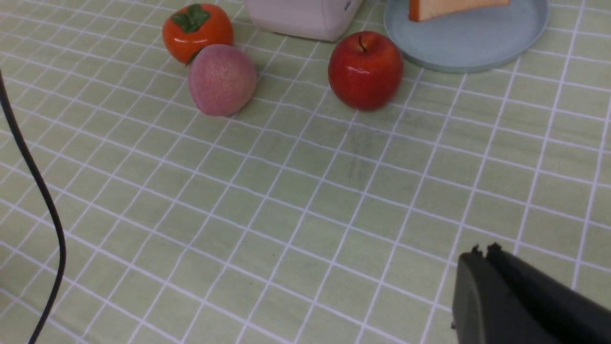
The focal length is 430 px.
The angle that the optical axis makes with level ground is 55°.
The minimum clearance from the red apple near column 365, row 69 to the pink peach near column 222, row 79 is 0.093 metres.
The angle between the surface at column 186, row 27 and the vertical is 83°.
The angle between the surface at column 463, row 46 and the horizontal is 0°.
